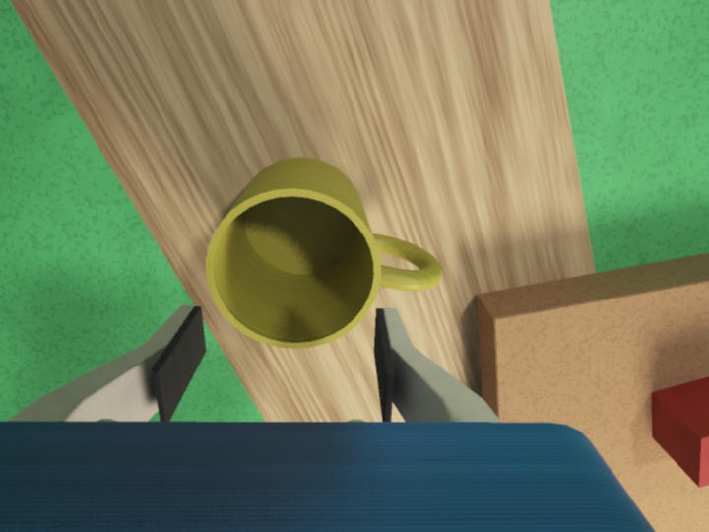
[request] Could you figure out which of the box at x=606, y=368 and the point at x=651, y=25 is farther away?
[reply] the box at x=606, y=368
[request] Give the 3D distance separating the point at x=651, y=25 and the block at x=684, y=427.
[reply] 0.225 metres
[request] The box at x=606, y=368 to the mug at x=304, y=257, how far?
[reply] 0.198 metres
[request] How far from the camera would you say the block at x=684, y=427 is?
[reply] 0.254 metres
